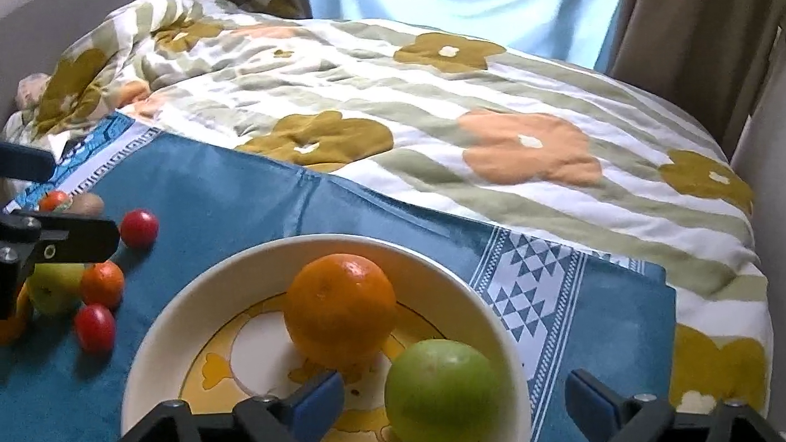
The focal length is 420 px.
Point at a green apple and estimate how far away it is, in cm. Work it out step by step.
Pixel: (441, 388)
Edges: (384, 396), (498, 396)
Size in the image = 498 - 384 = 114 px
True size ~ 5.0 cm
Distance = focal length * true size / size in the image = 420 * 5.0 / 114 = 18.4 cm
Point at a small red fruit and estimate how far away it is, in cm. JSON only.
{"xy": [139, 227], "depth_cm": 25.0}
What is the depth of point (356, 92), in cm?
84.4
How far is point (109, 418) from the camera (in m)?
0.173
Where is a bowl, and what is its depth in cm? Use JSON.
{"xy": [217, 348], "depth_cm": 21.2}
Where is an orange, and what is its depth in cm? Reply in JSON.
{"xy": [338, 310], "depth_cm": 19.1}
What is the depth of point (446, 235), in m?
0.302
